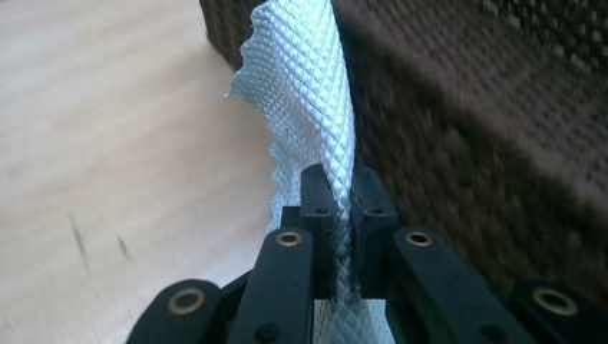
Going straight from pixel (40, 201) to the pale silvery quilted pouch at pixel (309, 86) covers 20.4 centimeters.
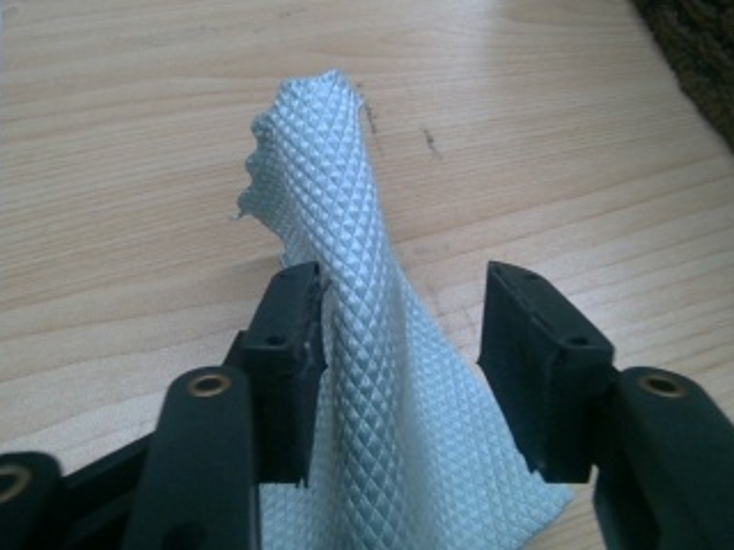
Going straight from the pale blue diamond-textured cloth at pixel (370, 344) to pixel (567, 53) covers 20.0 centimeters.
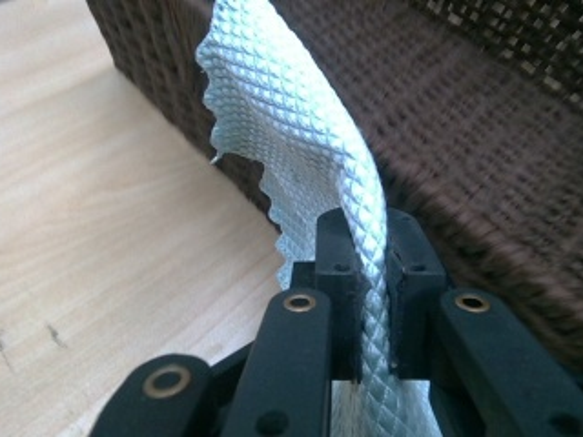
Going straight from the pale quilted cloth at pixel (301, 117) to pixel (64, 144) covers 22.9 centimeters.
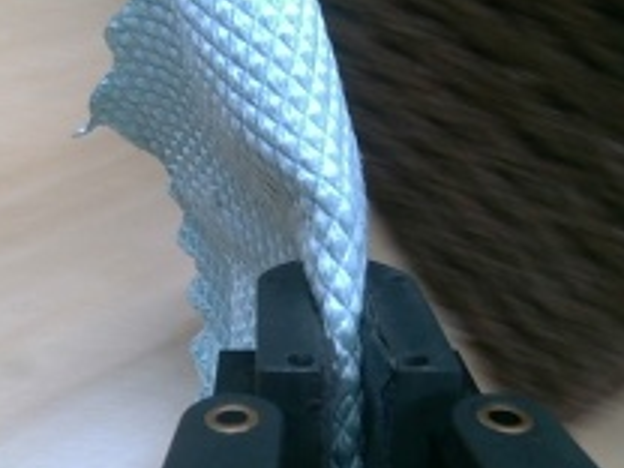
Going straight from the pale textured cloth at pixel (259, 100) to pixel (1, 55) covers 17.6 centimeters.
